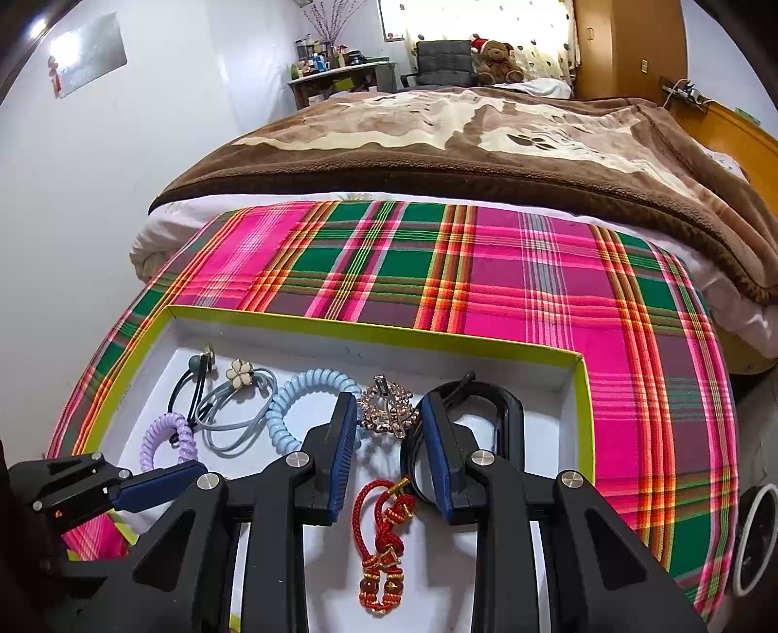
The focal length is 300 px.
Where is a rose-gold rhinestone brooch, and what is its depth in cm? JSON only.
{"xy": [390, 406], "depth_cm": 14.3}
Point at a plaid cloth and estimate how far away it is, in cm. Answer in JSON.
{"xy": [486, 273], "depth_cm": 20.6}
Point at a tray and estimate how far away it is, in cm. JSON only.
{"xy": [390, 334], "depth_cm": 14.6}
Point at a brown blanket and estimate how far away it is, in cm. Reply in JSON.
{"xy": [486, 136], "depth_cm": 62.6}
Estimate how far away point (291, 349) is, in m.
0.172
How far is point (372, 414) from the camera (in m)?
0.143
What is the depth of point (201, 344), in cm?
19.7
